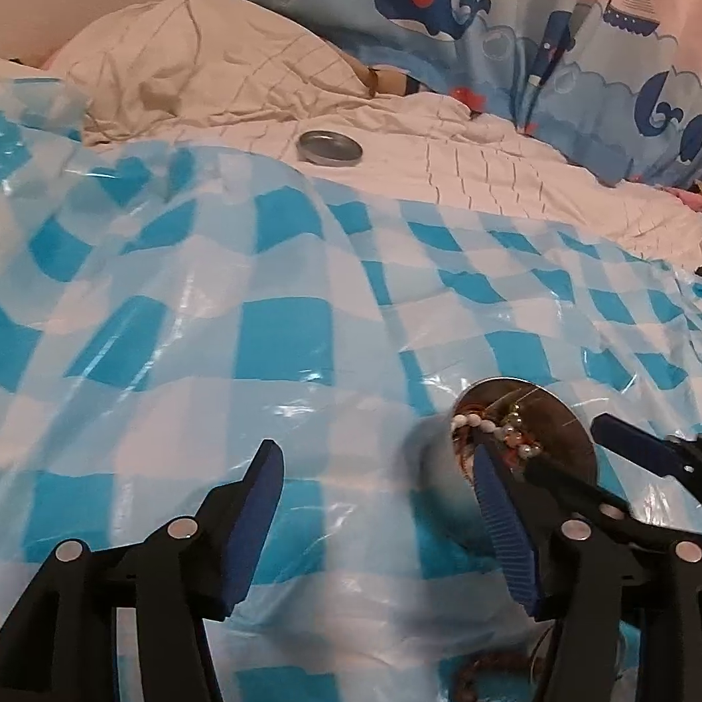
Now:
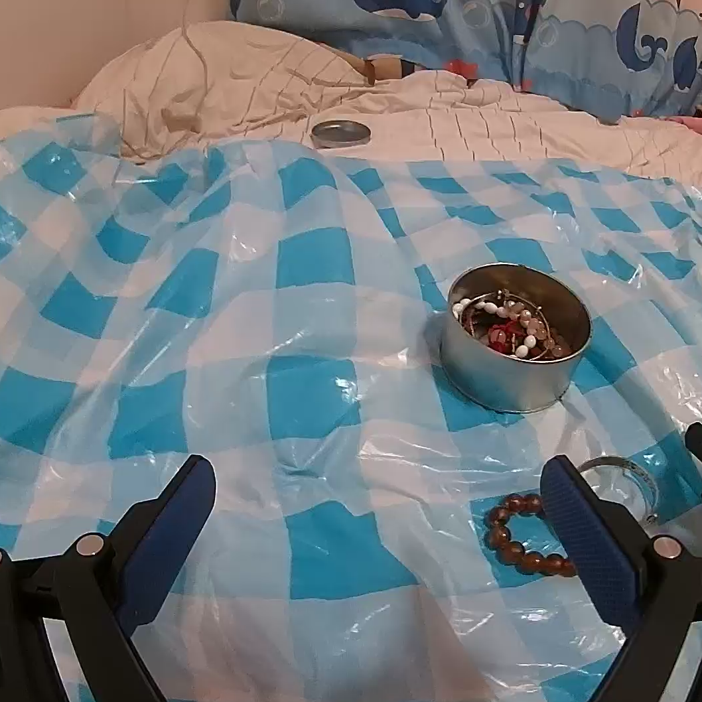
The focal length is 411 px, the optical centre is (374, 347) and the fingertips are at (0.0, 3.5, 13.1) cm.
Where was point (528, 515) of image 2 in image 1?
[498, 674]
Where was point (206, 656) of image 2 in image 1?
out of view
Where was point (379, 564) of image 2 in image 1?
out of view
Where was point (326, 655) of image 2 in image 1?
out of view
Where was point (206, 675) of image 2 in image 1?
out of view
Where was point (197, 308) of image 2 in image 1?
[133, 377]
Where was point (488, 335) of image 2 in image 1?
[476, 455]
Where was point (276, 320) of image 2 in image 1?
[230, 422]
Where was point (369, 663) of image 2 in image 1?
out of view
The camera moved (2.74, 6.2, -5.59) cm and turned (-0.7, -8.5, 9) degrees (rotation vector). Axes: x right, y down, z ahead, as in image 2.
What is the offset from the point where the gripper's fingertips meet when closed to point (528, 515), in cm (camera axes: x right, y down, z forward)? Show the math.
Same point in image 1: (498, 674)
Lens distortion: too large to triangulate
Estimated depth ≈ 20.0 cm
Right of the camera ≈ 8.5 cm
Down from the camera ≈ 9.2 cm
From the fingertips = (right, down, depth) − fingertips = (8.5, 9.2, 20.0) − (0.0, 3.5, 13.1) = (8.5, 5.7, 6.9) cm
If I closed now, would that point be between the fingertips? no
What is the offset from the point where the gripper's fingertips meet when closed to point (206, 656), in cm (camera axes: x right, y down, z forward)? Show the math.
Same point in image 1: out of view, so can't triangulate
Estimated depth ≈ 12.8 cm
Right of the camera ≈ -7.3 cm
Down from the camera ≈ 13.3 cm
From the fingertips = (right, down, depth) − fingertips = (-7.3, 13.3, 12.8) − (0.0, 3.5, 13.1) = (-7.3, 9.8, -0.3) cm
If I closed now, would that point be between the fingertips? no
